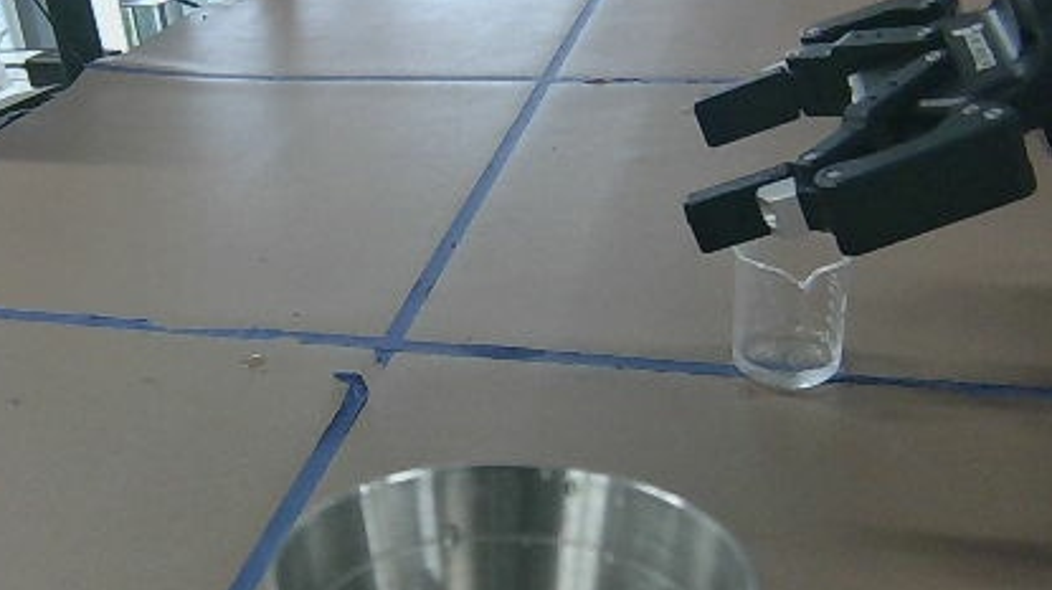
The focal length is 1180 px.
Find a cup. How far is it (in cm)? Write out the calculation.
Position in the image: (807, 289)
Edges: (733, 310), (845, 310)
Apparent size = 845 - 733 = 112 px
True size ≈ 4.5 cm
Depth = focal length · true size / apparent size = 1180 · 4.5 / 112 = 47.4 cm
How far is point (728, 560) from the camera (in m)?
0.186
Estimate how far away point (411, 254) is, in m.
0.660
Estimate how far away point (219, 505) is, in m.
0.474
